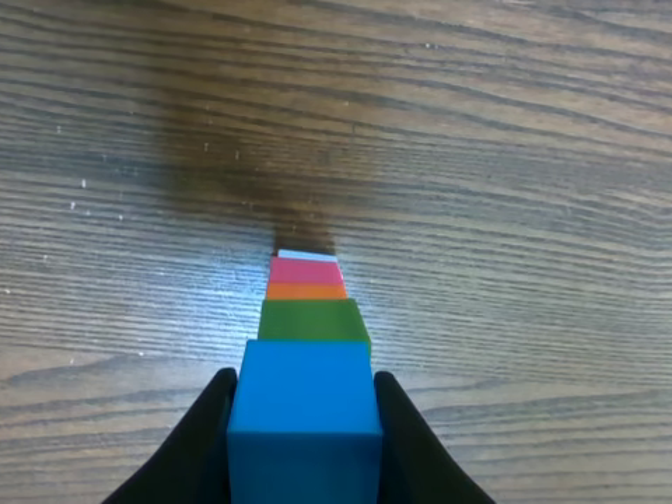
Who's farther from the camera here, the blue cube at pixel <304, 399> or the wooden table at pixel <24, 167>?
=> The wooden table
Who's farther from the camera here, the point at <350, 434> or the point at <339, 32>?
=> The point at <339, 32>
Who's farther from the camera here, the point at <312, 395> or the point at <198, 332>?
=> The point at <198, 332>
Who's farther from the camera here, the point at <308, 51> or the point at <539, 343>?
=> The point at <539, 343>
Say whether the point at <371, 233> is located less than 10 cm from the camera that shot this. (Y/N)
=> N
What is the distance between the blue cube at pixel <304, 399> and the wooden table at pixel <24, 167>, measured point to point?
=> 17.0 cm
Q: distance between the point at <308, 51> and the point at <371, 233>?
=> 8.0 cm
